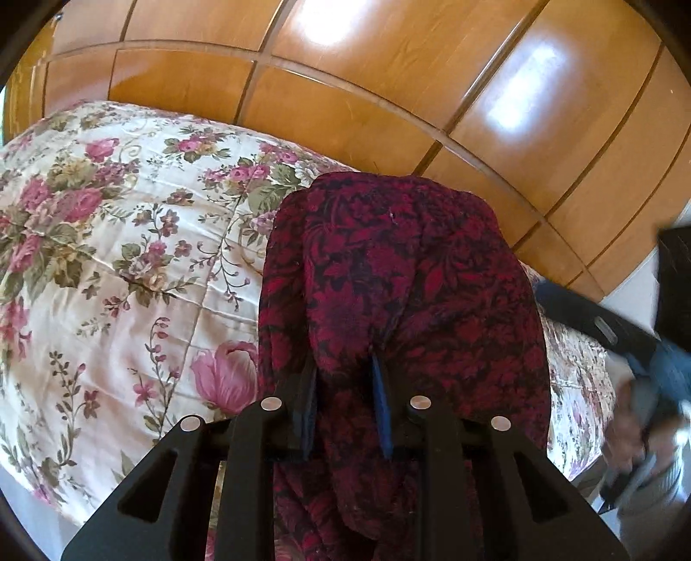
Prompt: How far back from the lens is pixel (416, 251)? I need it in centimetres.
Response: 14 centimetres or so.

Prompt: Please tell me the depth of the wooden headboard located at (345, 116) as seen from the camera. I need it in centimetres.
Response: Maybe 45 centimetres.

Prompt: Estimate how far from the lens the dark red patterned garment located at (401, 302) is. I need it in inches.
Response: 5 inches, roughly.

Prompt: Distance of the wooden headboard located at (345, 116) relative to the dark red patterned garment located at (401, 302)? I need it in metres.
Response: The distance is about 0.48 metres.

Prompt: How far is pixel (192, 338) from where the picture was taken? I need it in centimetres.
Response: 17 centimetres.

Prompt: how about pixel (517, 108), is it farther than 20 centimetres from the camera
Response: yes

